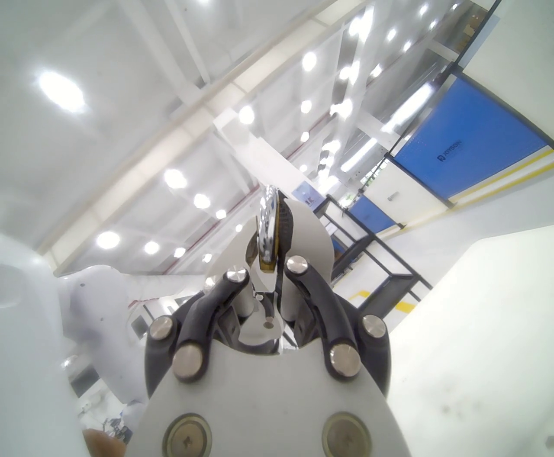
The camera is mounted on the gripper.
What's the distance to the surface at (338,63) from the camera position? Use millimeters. 3703 mm
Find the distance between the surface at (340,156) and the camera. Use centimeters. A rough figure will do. 560 cm
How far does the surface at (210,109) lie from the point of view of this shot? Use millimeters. 2565 mm
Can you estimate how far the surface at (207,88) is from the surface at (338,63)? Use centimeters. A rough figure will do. 262 cm
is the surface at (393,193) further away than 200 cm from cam yes
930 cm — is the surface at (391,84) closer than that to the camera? yes
